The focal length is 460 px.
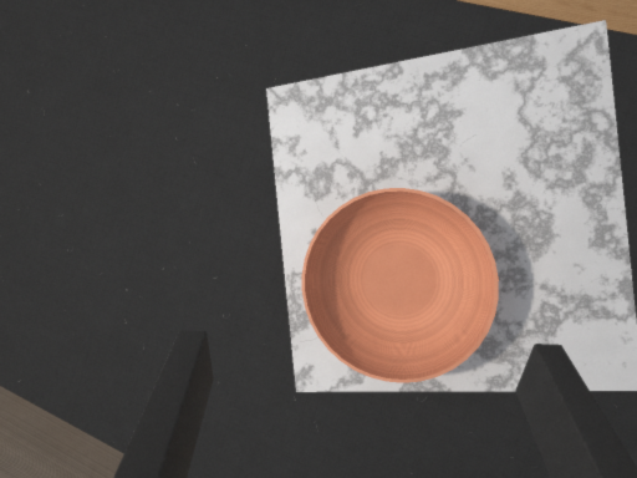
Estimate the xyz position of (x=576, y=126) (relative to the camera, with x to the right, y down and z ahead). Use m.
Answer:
(0.233, -0.101, 0.411)

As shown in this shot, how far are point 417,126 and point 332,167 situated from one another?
0.09m

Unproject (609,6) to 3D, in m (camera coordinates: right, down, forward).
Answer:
(0.733, -0.585, 1.150)

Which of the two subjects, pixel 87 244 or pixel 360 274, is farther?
pixel 87 244

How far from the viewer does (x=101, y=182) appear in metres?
0.56

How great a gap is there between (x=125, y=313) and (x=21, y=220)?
192mm

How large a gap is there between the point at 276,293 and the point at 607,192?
331 millimetres

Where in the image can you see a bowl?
(399, 285)

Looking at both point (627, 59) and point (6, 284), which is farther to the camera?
point (6, 284)

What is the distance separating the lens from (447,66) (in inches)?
17.34

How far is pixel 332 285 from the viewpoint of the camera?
0.46 m

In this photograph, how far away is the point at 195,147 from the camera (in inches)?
20.39

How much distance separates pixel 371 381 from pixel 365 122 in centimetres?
26.5

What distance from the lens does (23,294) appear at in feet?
1.94

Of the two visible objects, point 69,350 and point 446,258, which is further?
point 69,350

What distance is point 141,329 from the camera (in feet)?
1.78

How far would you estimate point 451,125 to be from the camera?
17.35 inches

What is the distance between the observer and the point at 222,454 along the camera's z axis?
1.699ft
